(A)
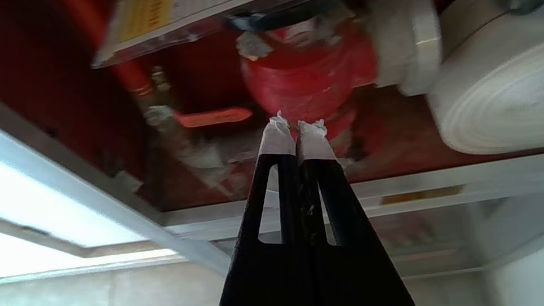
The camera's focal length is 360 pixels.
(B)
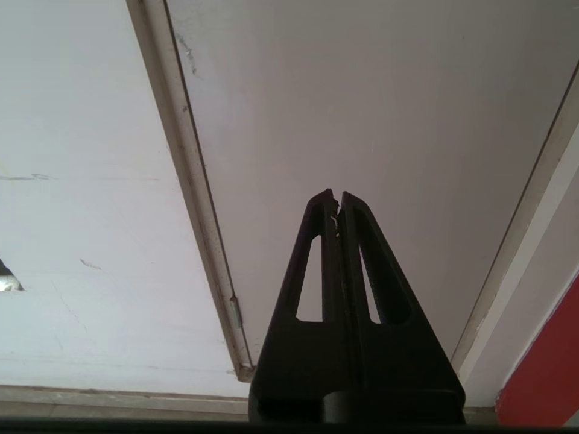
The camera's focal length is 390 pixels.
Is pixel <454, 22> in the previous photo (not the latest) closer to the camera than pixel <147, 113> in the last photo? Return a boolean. True
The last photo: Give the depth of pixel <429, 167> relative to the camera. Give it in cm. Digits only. 58.7
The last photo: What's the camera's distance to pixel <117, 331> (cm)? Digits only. 92.4
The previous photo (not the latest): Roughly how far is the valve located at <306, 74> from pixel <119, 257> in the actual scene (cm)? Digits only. 129.1
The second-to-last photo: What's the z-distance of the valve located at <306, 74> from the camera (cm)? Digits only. 28.8
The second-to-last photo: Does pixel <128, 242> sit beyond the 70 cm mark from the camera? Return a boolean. True
